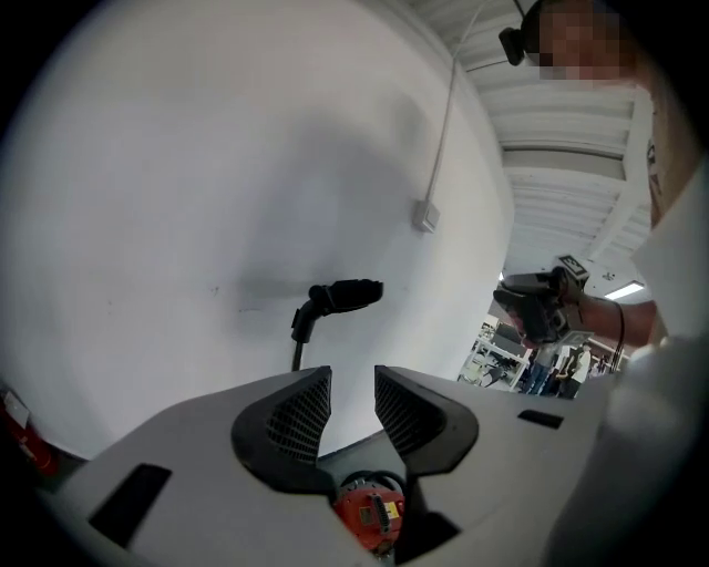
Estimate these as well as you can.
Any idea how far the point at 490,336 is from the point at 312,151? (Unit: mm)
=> 4214 mm
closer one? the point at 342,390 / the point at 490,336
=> the point at 342,390
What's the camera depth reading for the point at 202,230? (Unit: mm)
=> 235 mm
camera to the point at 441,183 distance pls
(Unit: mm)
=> 567 mm
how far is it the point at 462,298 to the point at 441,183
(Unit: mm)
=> 753 mm
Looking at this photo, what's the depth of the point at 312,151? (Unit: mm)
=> 303 mm
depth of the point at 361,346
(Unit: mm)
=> 540 mm
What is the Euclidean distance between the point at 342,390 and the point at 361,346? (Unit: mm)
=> 195 mm
